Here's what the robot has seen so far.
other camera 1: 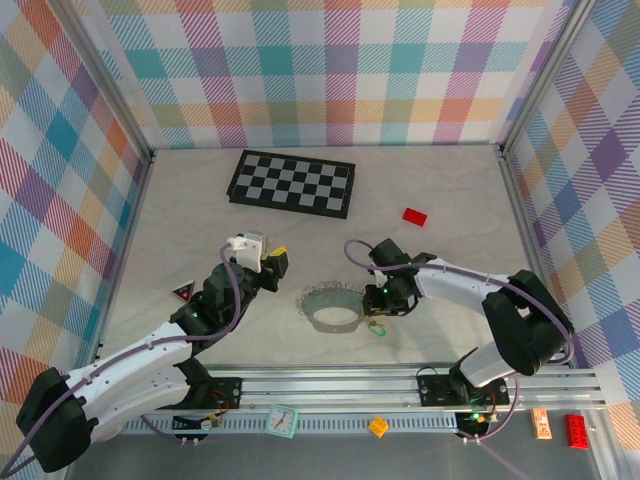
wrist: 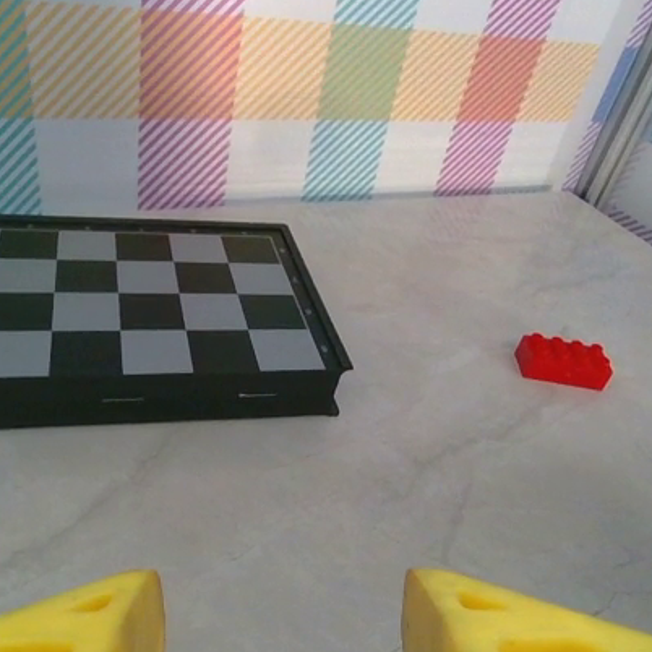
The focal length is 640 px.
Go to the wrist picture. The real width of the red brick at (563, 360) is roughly 1.4 inches.
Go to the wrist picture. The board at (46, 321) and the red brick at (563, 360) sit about 14.5 inches from each other.
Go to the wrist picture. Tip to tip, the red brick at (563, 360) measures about 2.8 inches.
